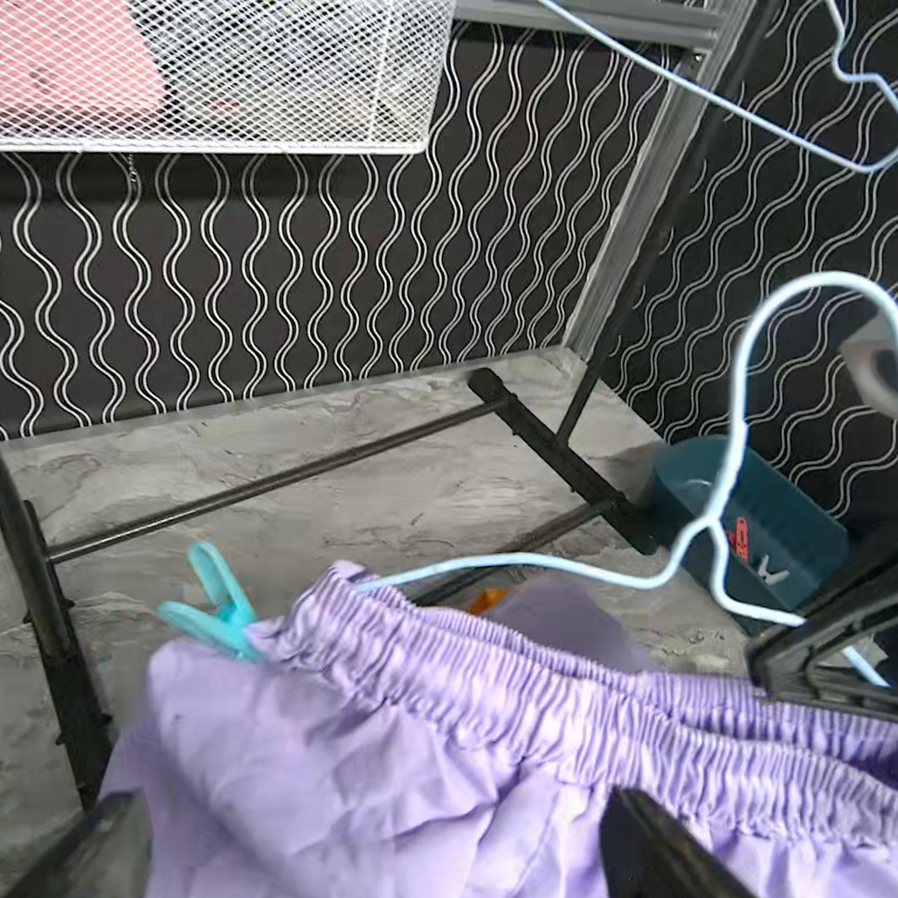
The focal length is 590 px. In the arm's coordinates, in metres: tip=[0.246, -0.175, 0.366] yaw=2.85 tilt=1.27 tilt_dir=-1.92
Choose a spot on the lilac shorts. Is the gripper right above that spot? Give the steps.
Lilac shorts: at (374, 784)
Where the gripper would land: below the image
Gap right in the image ≈ 0.015 m
Gap up in the image ≈ 0.042 m
Image right, in the arm's axes = (cos(yaw), sin(yaw)) = (cos(2.85), sin(2.85)) = (-0.958, 0.287)
Image up, in the arm's axes = (-sin(yaw), cos(yaw)) = (-0.287, -0.958)
Move = gap right · image right + gap up · image up = 0.015 · (-0.958, 0.287) + 0.042 · (-0.287, -0.958) = (-0.026, -0.036) m
New position = tip + move = (0.246, -0.175) + (-0.026, -0.036) = (0.220, -0.211) m
Length of the move = √((-0.026)² + (-0.036)²) = 0.044 m
Lined up (within 0.02 m)? 0.044 ≥ 0.02, so no
